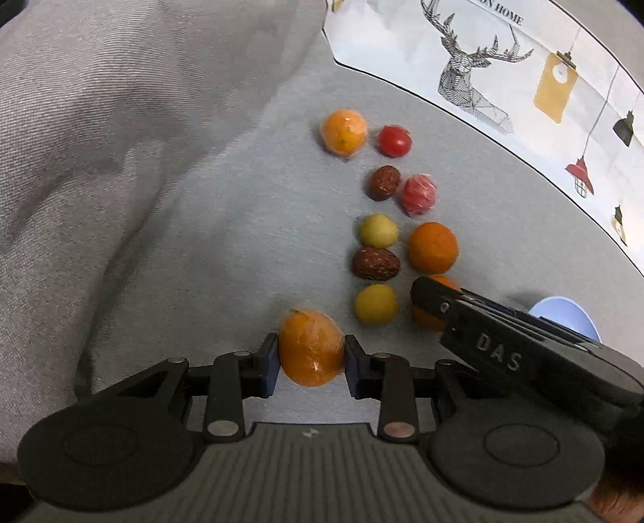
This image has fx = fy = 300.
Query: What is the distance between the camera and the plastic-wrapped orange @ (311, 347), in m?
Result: Close to 0.130 meters.
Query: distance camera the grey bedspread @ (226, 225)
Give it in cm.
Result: I'd say 19.6 centimeters.
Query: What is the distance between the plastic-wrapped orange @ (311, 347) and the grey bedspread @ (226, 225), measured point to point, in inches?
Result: It's about 4.3 inches.
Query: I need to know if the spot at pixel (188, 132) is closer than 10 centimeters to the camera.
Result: no
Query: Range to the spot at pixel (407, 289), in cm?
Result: It's 20.5 centimeters away.
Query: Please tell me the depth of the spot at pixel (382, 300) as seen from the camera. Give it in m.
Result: 0.175 meters, roughly.
